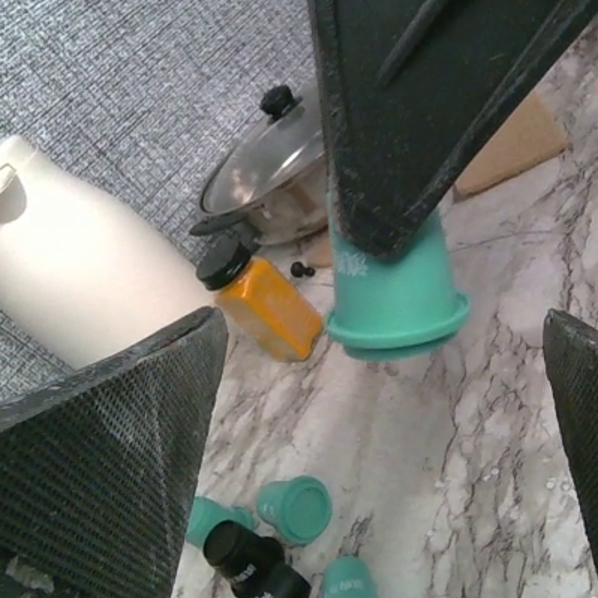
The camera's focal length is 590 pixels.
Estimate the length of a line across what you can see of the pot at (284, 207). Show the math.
Actual size ≈ 14.6 cm
Opposite edges: (258, 240), (263, 98)
Apparent size = √((263 − 258)² + (240 − 98)²) = 142 px
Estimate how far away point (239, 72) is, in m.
0.737
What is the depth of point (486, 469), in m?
0.319
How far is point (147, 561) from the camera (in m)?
0.102
